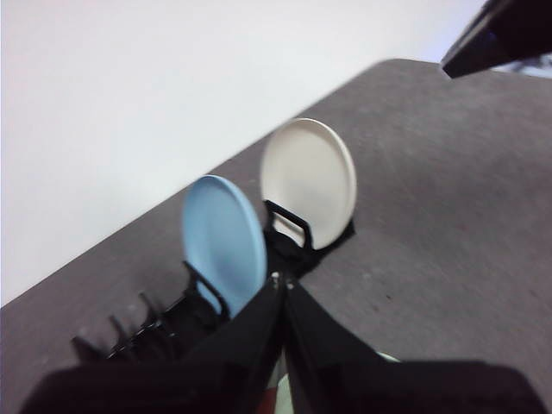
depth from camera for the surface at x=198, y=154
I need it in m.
That's 0.867 m.

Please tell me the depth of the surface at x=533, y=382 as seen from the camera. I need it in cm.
The depth is 39.9 cm.

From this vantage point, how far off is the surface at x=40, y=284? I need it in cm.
Roughly 74.7 cm from the viewpoint.

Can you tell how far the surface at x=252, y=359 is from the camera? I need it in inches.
Close to 3.1 in.

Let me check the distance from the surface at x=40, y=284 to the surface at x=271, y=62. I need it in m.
About 0.658 m, straight-line.

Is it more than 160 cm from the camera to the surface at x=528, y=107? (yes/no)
no

